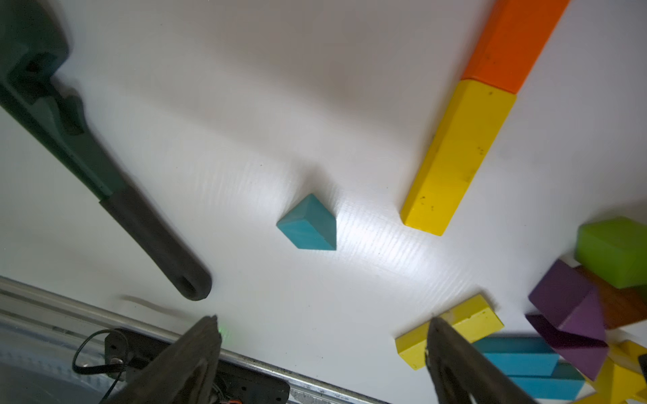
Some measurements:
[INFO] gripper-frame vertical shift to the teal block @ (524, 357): down: 11.7 cm
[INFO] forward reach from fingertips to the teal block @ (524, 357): 5.7 cm
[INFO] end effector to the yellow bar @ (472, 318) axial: 6.3 cm
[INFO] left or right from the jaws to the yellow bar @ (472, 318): right
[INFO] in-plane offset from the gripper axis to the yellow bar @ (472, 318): right: 12.4 cm, down: 7.8 cm
